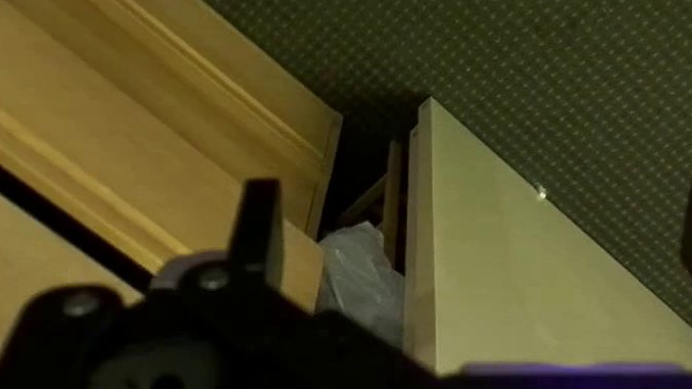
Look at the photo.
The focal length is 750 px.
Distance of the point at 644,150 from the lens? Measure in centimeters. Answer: 142.8 centimeters from the camera.
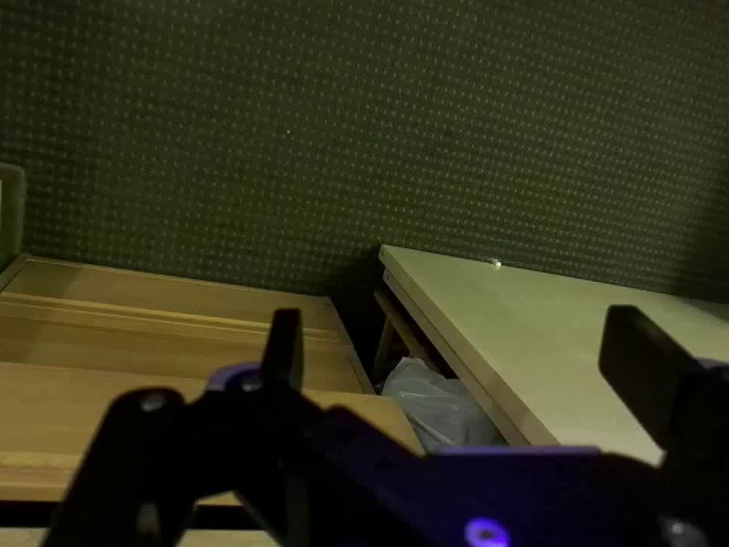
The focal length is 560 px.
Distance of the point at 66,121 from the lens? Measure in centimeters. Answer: 103.2 centimeters from the camera.
